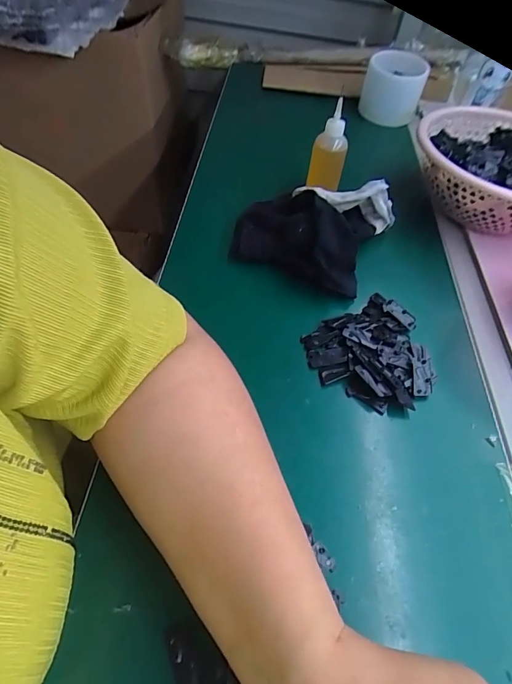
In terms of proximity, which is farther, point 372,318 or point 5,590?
point 372,318

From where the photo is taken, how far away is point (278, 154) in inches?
33.61

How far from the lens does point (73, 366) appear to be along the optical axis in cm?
19.7

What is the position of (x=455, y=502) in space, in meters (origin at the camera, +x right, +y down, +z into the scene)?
(0.141, 0.114, 0.295)

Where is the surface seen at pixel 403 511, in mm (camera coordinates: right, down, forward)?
(102, 117, 288)

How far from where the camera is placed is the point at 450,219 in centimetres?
47.2

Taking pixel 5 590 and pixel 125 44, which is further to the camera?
pixel 125 44

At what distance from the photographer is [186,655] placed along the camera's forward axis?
229 mm

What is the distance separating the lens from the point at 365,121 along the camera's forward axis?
2.036 ft

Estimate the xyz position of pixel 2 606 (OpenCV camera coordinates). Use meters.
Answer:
(-0.099, 0.103, 0.162)

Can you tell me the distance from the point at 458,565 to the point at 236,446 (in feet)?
0.57

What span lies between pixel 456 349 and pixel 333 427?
146 mm

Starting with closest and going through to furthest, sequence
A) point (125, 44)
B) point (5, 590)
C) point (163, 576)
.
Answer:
1. point (5, 590)
2. point (163, 576)
3. point (125, 44)

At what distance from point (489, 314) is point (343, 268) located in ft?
0.54

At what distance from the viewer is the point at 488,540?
281 millimetres

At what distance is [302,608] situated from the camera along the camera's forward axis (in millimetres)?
178

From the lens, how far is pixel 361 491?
11.56 inches

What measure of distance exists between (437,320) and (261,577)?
29.7cm

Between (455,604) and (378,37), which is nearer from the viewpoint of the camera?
(455,604)

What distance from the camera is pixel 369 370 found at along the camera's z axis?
1.114 feet

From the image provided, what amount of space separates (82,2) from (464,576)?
3.004ft

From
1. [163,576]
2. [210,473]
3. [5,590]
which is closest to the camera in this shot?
[5,590]

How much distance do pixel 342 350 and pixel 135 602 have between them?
0.772ft
